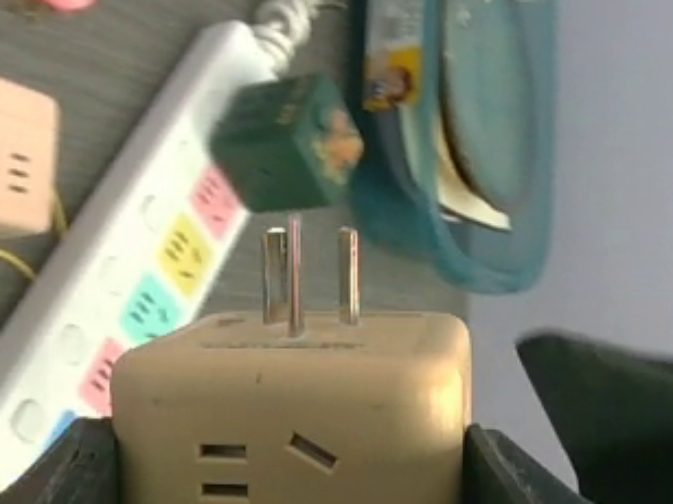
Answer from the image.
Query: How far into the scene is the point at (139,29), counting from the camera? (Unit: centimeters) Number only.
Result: 48.4
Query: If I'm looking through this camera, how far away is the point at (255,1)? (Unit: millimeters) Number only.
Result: 576
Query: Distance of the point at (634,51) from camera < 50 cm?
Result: no
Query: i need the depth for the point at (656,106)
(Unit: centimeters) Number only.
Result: 82.5
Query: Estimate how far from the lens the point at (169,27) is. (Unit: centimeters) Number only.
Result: 50.4
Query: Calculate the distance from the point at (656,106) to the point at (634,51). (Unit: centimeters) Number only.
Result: 6.0
